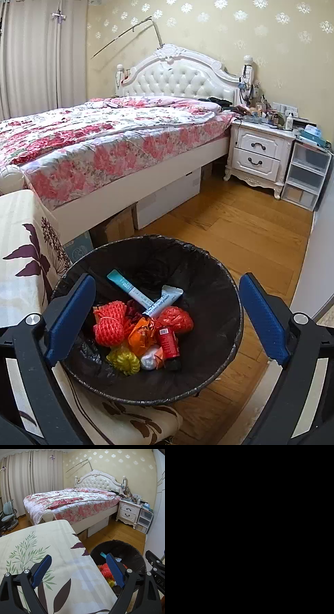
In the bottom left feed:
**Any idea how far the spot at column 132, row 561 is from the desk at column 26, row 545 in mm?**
482

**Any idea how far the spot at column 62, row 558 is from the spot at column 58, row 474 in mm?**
3379

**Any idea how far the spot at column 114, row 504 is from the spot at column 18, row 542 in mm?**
1622

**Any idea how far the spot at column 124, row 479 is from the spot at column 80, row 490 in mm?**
1230

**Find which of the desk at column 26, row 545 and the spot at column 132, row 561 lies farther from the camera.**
spot at column 132, row 561

